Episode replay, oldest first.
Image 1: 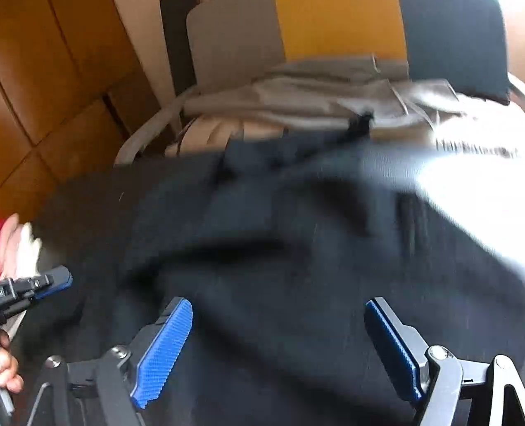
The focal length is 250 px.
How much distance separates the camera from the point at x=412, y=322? Around 13.3cm.
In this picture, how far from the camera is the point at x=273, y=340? Around 15.5cm.
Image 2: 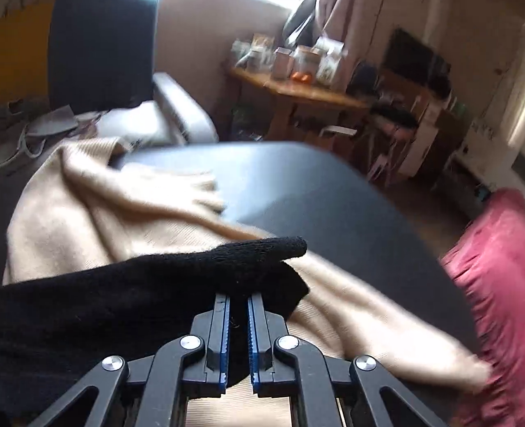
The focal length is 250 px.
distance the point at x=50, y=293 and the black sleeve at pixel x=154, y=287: Around 7.8cm.
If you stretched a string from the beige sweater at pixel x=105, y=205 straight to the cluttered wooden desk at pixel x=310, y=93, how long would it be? Around 88.4cm.
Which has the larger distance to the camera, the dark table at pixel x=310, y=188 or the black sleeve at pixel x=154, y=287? The dark table.
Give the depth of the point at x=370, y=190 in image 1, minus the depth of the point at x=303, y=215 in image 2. -13.7cm.
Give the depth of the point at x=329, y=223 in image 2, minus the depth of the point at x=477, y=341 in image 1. 24.8cm.
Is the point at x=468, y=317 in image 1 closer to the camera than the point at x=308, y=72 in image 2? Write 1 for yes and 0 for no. 1
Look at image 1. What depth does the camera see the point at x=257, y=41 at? Around 71.1cm.
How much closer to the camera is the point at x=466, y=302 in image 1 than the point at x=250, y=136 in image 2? 102.8cm.
